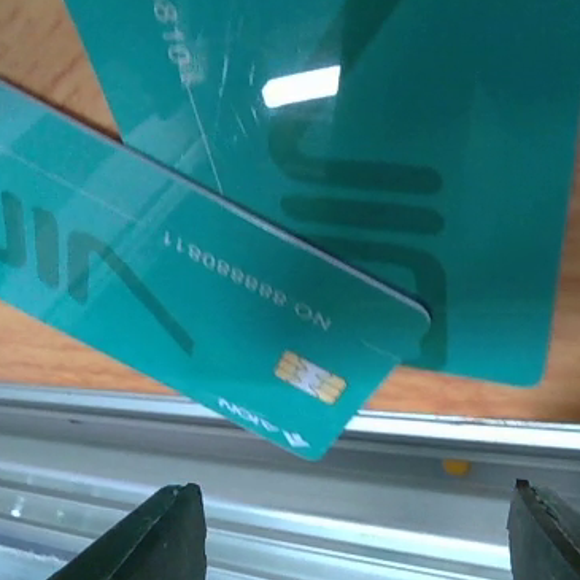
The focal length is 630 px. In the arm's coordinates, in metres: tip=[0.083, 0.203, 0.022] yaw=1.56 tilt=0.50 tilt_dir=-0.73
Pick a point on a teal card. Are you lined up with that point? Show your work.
Teal card: at (24, 204)
Going straight down, the gripper lands at: (391, 425)
Gap right in the image ≈ -0.059 m
Gap up in the image ≈ 0.033 m
Image right, in the arm's axes = (cos(yaw), sin(yaw)) = (cos(1.56), sin(1.56)) = (0.011, 1.000)
Image up, in the arm's axes = (-sin(yaw), cos(yaw)) = (-1.000, 0.011)
Move = gap right * image right + gap up * image up = -0.059 * (0.011, 1.000) + 0.033 * (-1.000, 0.011) = (-0.034, -0.059) m
Target = tip + move = (0.083, 0.203) + (-0.034, -0.059) = (0.049, 0.144) m
Length of the move = sqrt((-0.034)^2 + (-0.059)^2) = 0.068 m
Lined up (within 0.02 m)? 0.068 >= 0.02, so no
